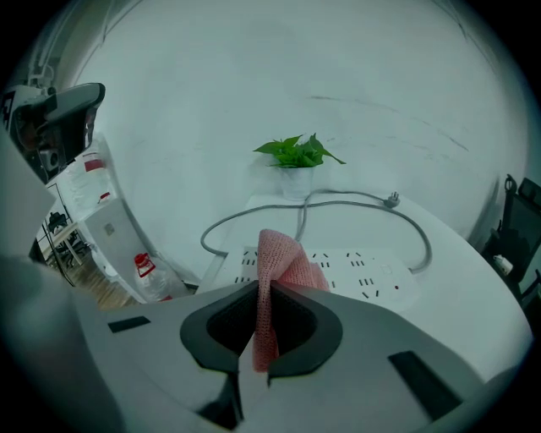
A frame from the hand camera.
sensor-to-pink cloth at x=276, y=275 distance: 10.5 cm
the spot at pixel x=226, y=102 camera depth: 32.5 cm
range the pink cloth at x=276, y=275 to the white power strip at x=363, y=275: 9.6 cm
